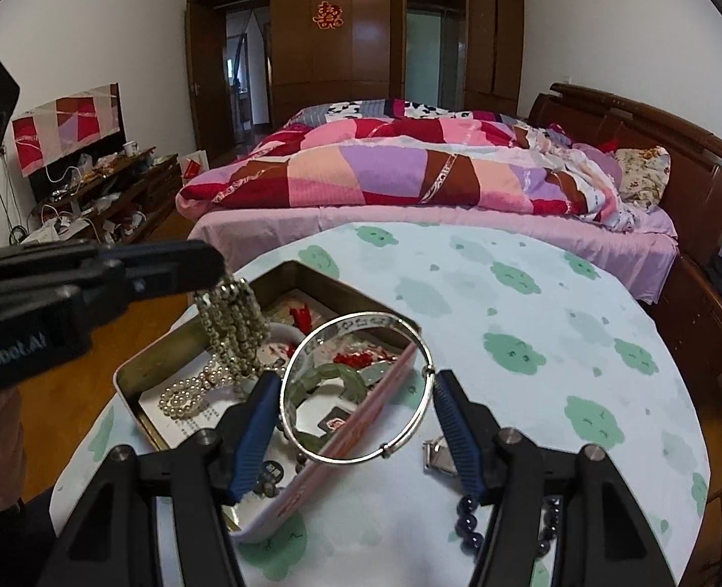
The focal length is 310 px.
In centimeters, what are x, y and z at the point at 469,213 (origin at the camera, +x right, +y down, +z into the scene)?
(31.7, -23.4, 84.2)

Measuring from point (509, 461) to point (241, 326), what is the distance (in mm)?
130

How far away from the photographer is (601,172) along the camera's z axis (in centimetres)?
91.8

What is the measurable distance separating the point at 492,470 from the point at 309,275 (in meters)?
0.246

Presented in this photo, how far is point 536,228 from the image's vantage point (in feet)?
2.707

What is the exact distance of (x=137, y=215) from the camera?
1577 mm

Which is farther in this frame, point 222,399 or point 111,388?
point 111,388

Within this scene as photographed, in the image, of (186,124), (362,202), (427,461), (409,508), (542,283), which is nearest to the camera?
(409,508)

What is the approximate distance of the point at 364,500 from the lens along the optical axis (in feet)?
0.550

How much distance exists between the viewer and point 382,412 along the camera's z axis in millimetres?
220

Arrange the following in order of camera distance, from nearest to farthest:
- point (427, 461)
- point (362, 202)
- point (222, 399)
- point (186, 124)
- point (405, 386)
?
point (427, 461), point (222, 399), point (405, 386), point (362, 202), point (186, 124)

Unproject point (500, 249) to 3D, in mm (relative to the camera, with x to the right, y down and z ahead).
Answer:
(191, -60, 390)

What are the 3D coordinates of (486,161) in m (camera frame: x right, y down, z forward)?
(0.421, -0.441, 0.904)

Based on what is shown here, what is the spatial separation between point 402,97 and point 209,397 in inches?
120.30

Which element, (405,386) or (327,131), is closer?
(405,386)

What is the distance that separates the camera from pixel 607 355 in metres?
0.245

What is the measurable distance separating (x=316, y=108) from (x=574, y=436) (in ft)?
6.643

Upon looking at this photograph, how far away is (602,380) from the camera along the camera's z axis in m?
0.224

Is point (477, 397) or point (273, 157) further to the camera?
point (273, 157)

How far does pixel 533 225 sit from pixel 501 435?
93.5cm

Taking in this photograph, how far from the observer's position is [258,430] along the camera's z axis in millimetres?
84

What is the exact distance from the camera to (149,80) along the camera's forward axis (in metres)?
1.666

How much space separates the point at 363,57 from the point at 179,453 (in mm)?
3347
